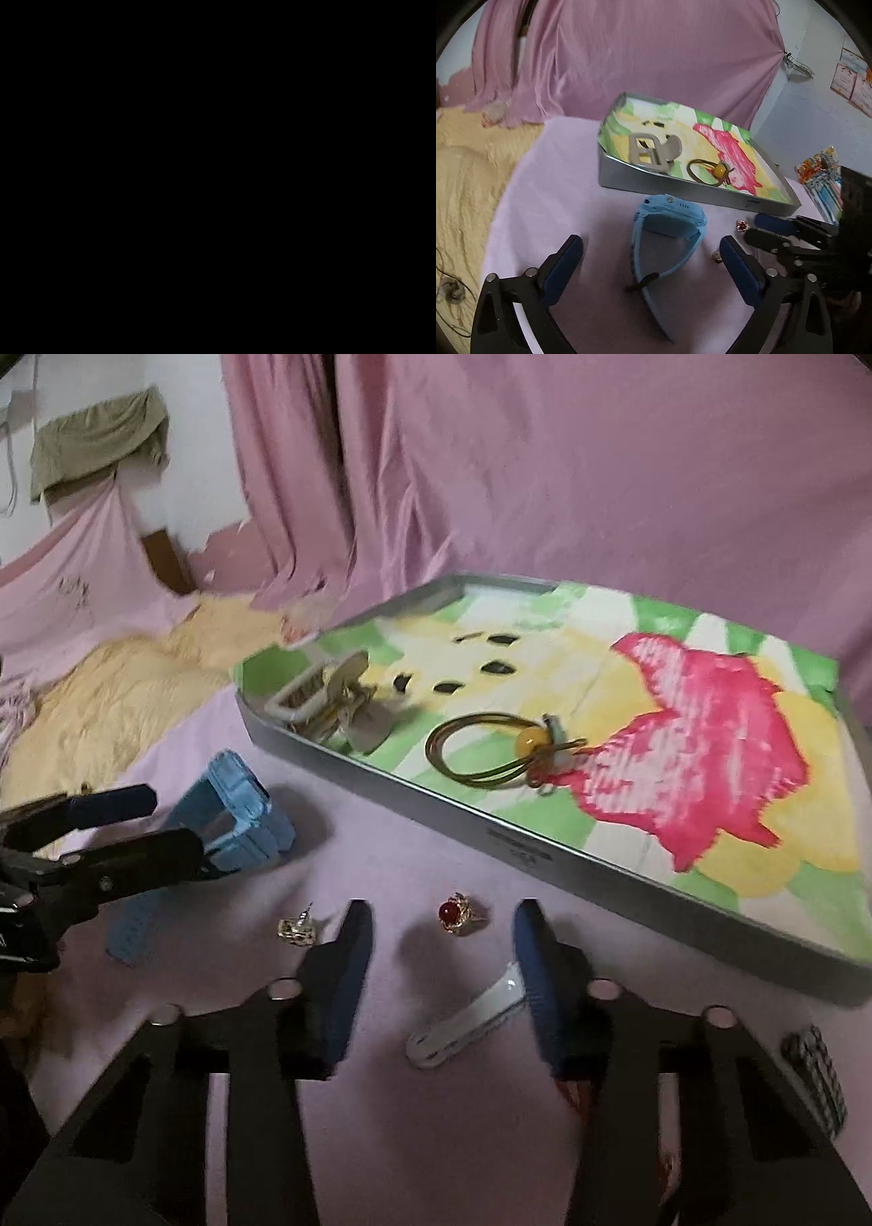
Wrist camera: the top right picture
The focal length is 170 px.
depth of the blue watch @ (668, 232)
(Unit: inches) About 5.3 in.
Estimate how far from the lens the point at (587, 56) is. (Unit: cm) About 58.0 cm.
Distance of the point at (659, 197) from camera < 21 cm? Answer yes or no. Yes.
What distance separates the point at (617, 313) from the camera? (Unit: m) About 0.089 m.
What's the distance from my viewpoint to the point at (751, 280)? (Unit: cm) About 6.2 cm.
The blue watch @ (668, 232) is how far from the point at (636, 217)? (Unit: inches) About 1.3 in.
